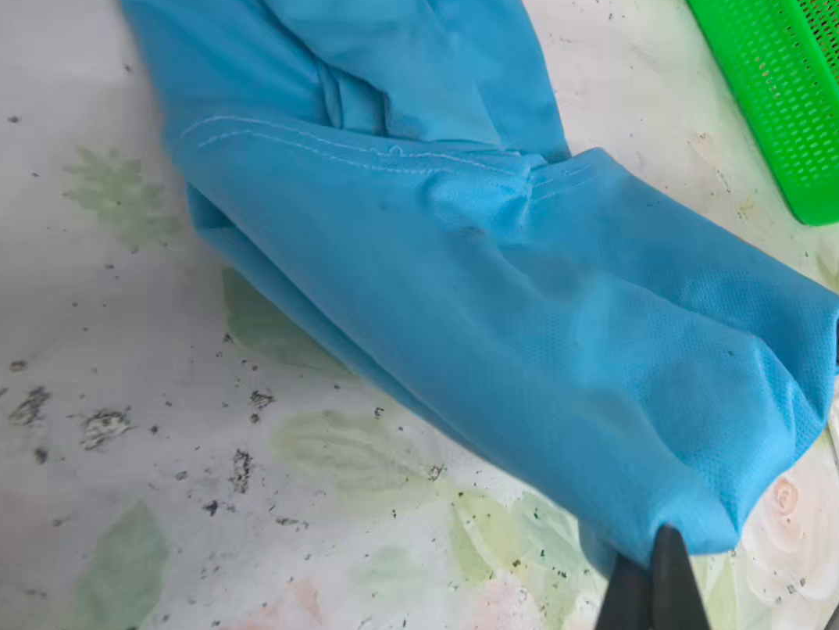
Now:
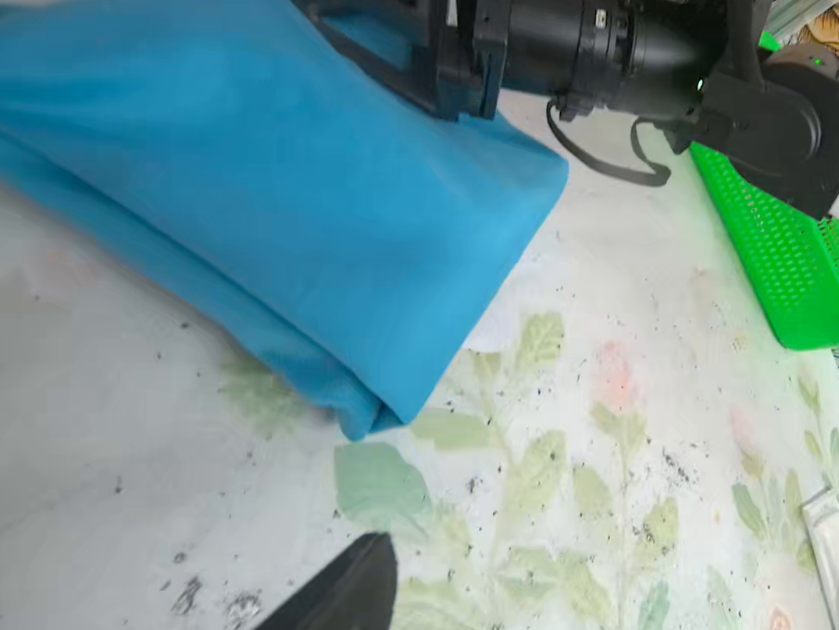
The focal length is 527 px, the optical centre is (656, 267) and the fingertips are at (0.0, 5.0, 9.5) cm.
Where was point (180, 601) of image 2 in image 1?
[21, 410]
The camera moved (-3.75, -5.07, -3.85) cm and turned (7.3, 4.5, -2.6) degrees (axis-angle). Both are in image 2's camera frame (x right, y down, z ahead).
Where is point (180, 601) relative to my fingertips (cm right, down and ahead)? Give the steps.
Match in image 1: (21, 410)
Lens distortion: small
Corrected for the turn = (21, 410) rotated by (-7.3, -4.5, 2.6) degrees = (-133, 471)
Disparity in x = -133 − 180 = -313 px
Pixels from centre = -133 − 656 = -789 px
Depth = (focal length × move right − pixels from centre × move ahead) / disparity = (527 × (-3.75) − (-789) × (-3.85)) / (-313) = (-1976.25 − 3037.65) / (-313) = -5013.9 / (-313) = 16.0 cm
Right of the camera ≈ -14.5 cm
Down from the camera ≈ 9.5 cm
Offset = (right, down, depth) − fingertips = (-14.5, 9.5, 16.0) − (0.0, 5.0, 9.5) = (-14.5, 4.5, 6.5) cm
Between the fingers? no
